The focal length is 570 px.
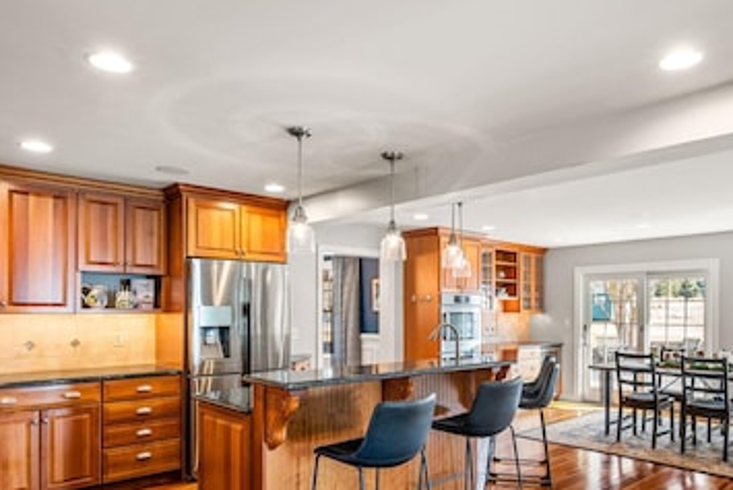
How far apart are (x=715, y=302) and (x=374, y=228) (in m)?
4.42

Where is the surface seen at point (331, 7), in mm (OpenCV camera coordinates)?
(-113, -804, 2106)

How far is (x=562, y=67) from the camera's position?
2.49 metres

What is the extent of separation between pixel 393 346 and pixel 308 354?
1500 mm

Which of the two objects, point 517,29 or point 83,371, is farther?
point 83,371

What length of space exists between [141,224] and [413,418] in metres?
3.20

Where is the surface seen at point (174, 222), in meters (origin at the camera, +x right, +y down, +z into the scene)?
(-1.56, -0.16, 4.82)

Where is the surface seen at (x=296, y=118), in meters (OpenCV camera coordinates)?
(-0.36, -0.65, 3.18)

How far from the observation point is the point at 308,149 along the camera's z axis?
3721 mm

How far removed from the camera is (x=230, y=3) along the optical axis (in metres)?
2.11

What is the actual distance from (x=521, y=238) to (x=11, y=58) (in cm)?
643

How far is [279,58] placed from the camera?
2.51m

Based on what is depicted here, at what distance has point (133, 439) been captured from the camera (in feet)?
13.7

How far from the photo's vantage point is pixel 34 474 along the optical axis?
12.3ft

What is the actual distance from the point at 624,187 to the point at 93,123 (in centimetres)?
385

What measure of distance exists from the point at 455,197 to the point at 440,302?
3.01m

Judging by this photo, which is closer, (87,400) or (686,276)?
(87,400)

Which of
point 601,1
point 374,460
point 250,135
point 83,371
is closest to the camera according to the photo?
point 601,1

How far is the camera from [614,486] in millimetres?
4046

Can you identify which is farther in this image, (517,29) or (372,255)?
(372,255)

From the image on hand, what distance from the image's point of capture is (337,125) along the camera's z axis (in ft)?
10.7

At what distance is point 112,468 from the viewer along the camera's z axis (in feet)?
13.3

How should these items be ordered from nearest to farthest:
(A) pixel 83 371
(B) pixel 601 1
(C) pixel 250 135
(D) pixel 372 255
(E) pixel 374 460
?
(B) pixel 601 1 < (E) pixel 374 460 < (C) pixel 250 135 < (A) pixel 83 371 < (D) pixel 372 255
